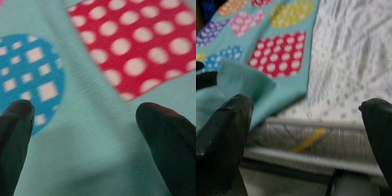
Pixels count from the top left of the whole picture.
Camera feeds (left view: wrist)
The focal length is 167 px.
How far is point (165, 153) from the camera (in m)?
0.075
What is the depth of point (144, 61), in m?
0.136
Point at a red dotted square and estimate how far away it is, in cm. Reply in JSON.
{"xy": [139, 45], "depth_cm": 14.2}
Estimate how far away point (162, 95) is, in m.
0.128
